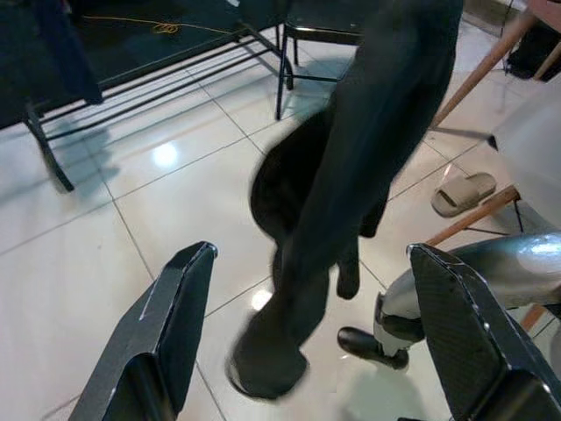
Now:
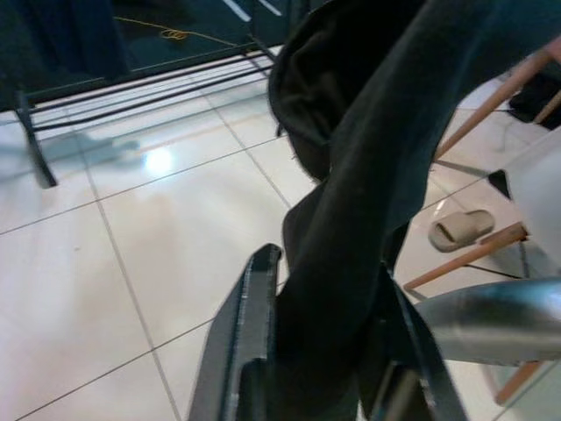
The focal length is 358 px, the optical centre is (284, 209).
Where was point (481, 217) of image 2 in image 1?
[482, 180]
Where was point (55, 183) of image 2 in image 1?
[72, 188]
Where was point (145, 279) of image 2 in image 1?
hidden
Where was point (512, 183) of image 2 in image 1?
[501, 147]
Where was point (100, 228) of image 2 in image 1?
[118, 226]
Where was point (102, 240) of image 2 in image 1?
[121, 237]
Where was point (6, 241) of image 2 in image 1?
[35, 246]
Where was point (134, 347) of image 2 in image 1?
hidden
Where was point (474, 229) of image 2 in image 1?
[476, 192]
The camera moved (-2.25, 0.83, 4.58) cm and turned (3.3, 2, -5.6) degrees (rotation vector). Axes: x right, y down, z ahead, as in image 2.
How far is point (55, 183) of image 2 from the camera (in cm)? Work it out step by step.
Same point in image 1: (72, 188)
Lens distortion: small
Without the rotation = (72, 188) rotated by (-3.3, -2, 5.6) degrees = (58, 187)
Disparity in y = 187 − 183 = 4 px, too small to triangulate
Depth ≈ 108.0 cm
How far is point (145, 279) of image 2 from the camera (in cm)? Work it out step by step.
Same point in image 1: hidden, so can't triangulate
Depth ≈ 92.3 cm
